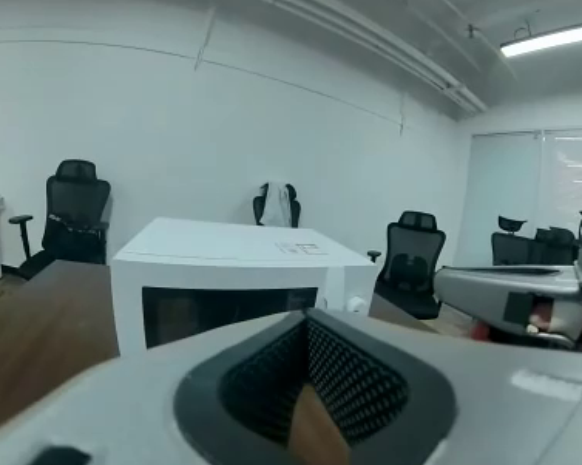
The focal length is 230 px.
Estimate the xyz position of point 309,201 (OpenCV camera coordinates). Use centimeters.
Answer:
(18.6, -30.8, 231.2)

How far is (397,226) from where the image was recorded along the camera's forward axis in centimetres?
199.4

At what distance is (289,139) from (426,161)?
207.8 cm

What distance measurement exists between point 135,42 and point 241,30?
3.193ft

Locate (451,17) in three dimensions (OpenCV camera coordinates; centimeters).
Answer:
(201.0, -259.1, 179.9)

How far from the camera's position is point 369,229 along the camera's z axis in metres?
2.689

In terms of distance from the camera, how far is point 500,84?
2253mm

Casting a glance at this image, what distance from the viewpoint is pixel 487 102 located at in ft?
8.221

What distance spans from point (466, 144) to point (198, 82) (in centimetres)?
370.3

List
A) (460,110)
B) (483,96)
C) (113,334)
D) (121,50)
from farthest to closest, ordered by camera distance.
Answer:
(460,110) → (483,96) → (121,50) → (113,334)

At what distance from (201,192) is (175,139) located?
19.56 inches

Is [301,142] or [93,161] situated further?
[301,142]

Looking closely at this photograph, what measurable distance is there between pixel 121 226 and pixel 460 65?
472.3 cm

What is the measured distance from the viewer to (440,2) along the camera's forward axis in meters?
1.623

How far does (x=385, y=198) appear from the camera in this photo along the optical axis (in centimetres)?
268.4

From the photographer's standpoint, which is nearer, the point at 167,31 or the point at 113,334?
the point at 113,334

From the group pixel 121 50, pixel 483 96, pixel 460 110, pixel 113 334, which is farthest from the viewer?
pixel 460 110

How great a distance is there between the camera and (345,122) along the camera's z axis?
2281 millimetres

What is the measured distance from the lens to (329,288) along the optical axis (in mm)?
409

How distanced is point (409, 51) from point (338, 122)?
1074 mm

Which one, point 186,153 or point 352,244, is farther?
point 352,244

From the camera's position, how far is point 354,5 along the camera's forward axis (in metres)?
1.791

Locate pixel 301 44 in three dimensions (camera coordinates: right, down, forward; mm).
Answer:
(104, -1902, 1913)
